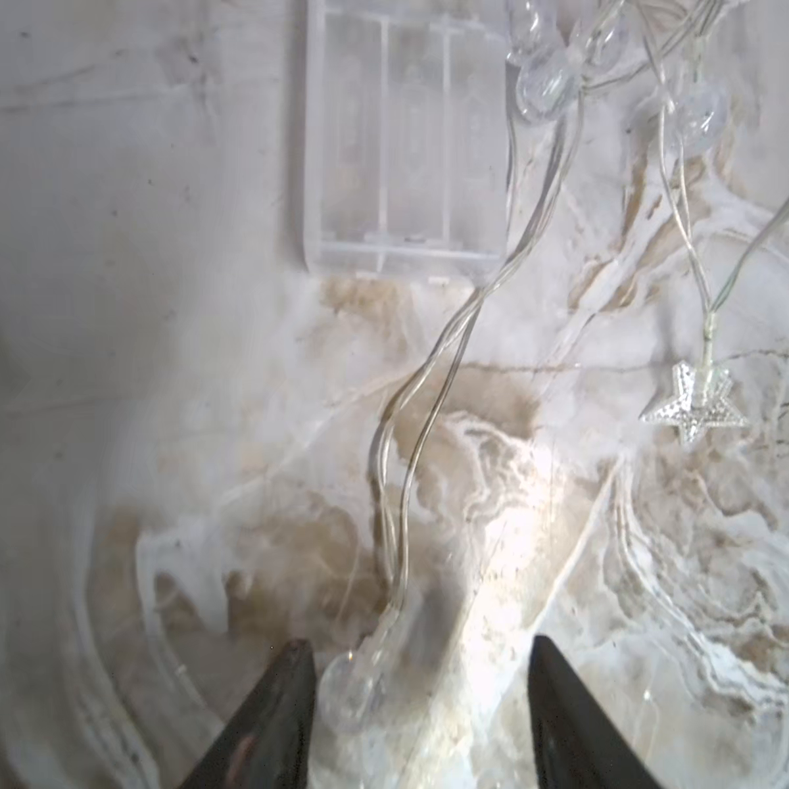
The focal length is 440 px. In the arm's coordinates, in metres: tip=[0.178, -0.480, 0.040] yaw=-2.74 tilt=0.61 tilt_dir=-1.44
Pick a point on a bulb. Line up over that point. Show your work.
Bulb: at (346, 682)
Going straight down, the gripper lands at: (407, 622)
Gap right in the image ≈ -0.016 m
Gap up in the image ≈ -0.014 m
Image right, in the arm's axes = (cos(yaw), sin(yaw)) = (cos(-2.74), sin(-2.74)) = (-0.920, -0.391)
Image up, in the arm's axes = (-sin(yaw), cos(yaw)) = (0.391, -0.920)
Move = gap right * image right + gap up * image up = -0.016 * (-0.920, -0.391) + (-0.014) * (0.391, -0.920) = (0.009, 0.019) m
Goal = tip + move = (0.178, -0.480) + (0.009, 0.019) = (0.187, -0.461) m
Distance to move = sqrt(0.009^2 + 0.019^2) = 0.021 m
Lined up before the move (within 0.02 m)? 0.021 >= 0.02, so no
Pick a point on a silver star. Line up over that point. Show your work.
Silver star: at (695, 403)
Going straight down, the gripper lands at: (407, 622)
Gap right in the image ≈ 0.091 m
Gap up in the image ≈ 0.057 m
Image right, in the arm's axes = (cos(yaw), sin(yaw)) = (cos(-2.74), sin(-2.74)) = (-0.920, -0.391)
Image up, in the arm's axes = (-sin(yaw), cos(yaw)) = (0.391, -0.920)
Move = gap right * image right + gap up * image up = 0.091 * (-0.920, -0.391) + 0.057 * (0.391, -0.920) = (-0.061, -0.088) m
Goal = tip + move = (0.178, -0.480) + (-0.061, -0.088) = (0.117, -0.568) m
Distance to move = sqrt((-0.061)^2 + (-0.088)^2) = 0.107 m
Lined up before the move (within 0.02 m)? 0.107 >= 0.02, so no
